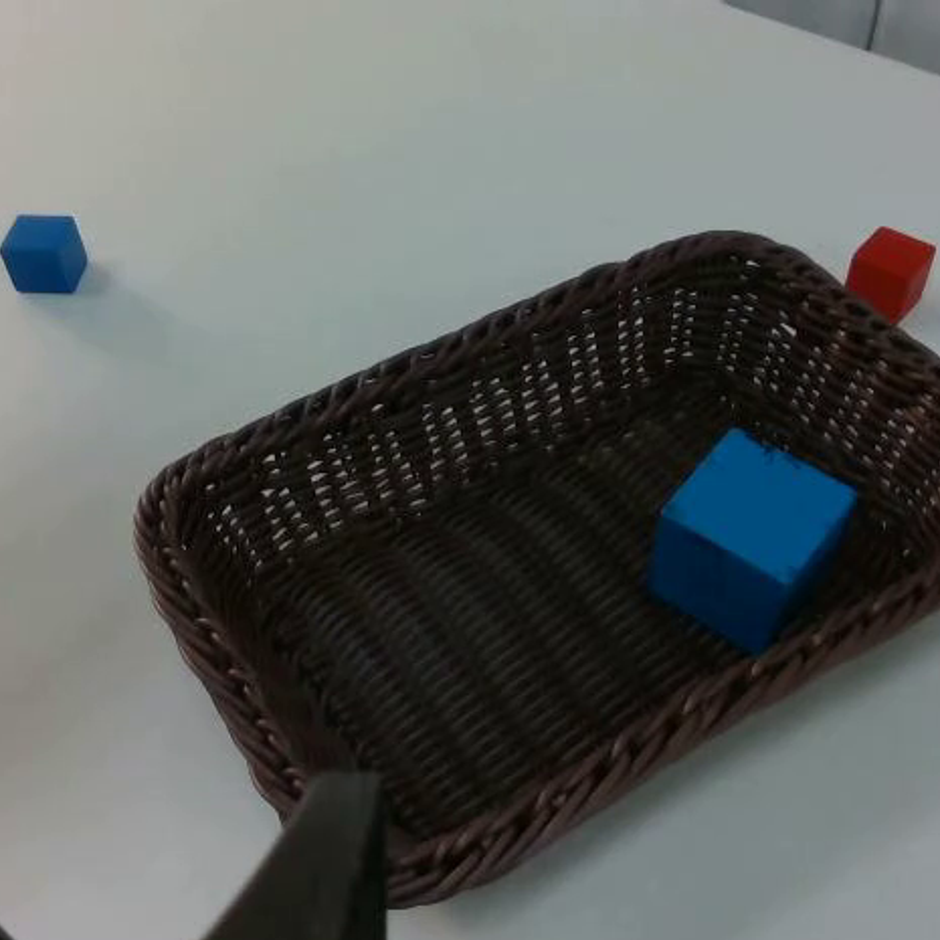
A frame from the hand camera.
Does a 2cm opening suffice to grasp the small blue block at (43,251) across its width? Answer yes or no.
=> No.
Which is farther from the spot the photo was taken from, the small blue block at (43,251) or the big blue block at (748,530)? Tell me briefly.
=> I'd go with the small blue block.
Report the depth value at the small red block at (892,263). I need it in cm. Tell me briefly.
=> I'd say 56.9cm.
